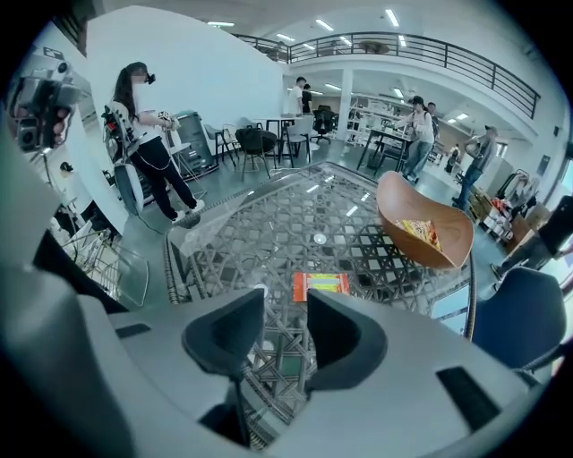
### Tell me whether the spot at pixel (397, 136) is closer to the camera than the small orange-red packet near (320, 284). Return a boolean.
false

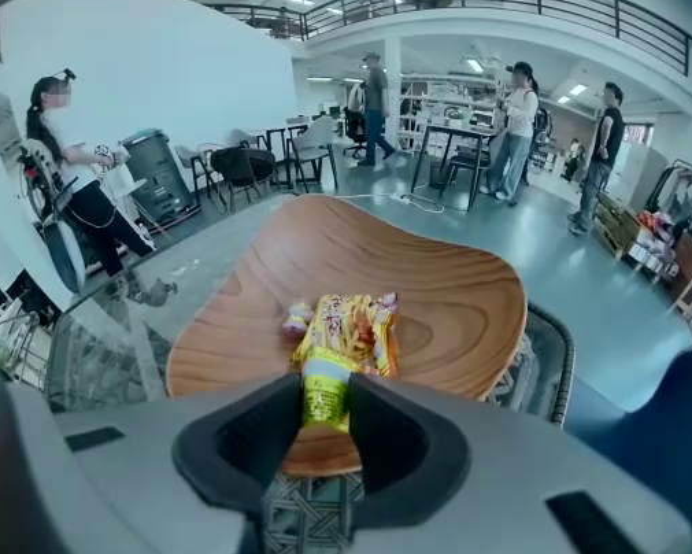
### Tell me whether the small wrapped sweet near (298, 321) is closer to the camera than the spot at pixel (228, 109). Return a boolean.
true

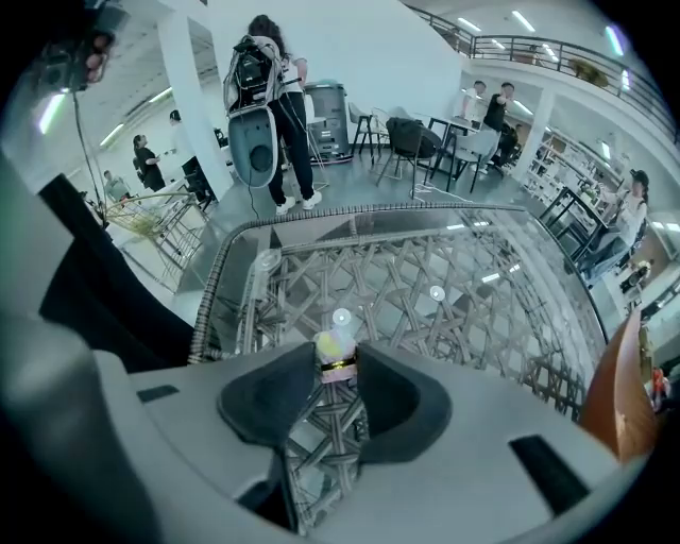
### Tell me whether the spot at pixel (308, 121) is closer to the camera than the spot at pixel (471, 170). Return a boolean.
true

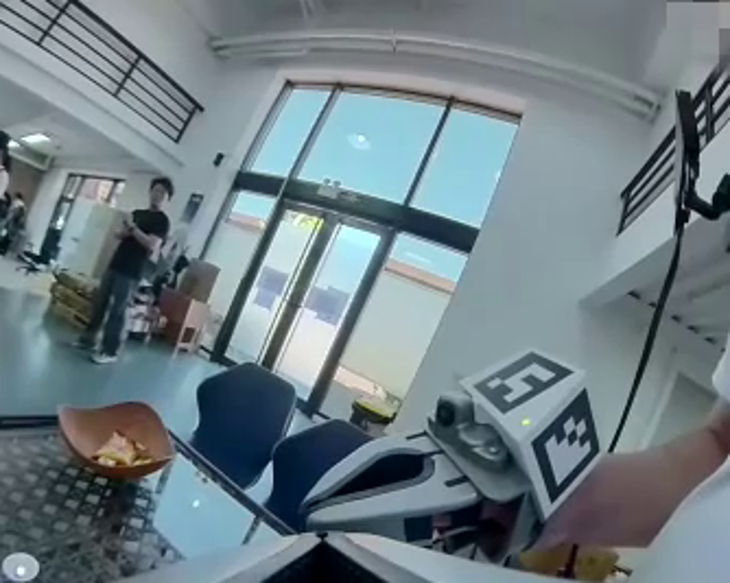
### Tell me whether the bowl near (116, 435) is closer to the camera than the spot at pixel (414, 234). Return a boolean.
true

